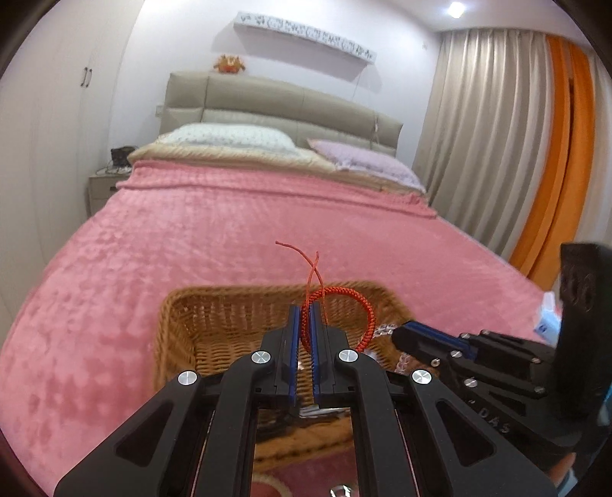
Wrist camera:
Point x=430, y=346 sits 13 cm from the camera.
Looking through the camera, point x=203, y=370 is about 21 cm away.
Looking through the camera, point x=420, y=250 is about 69 cm away.
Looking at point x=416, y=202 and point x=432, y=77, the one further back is point x=432, y=77.
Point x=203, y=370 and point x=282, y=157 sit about 101 cm from each other.
